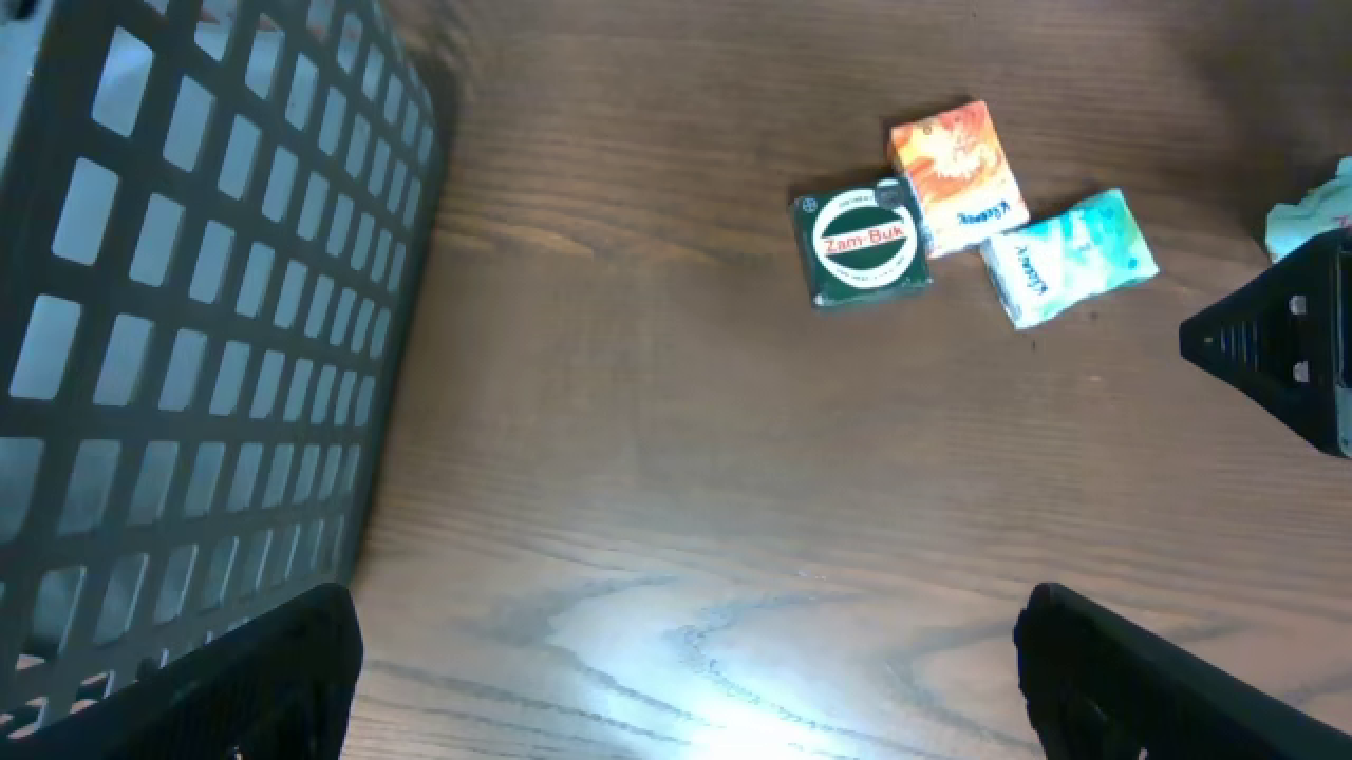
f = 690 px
Laying a cloth over one half of the frame, right or left, which half leaves the orange packet at pixel [945, 146] uncovered?
=> Left
Turning the picture 90 degrees anticlockwise into portrait, which half would hold the teal packet at pixel [1078, 254], the top or bottom?
=> Top
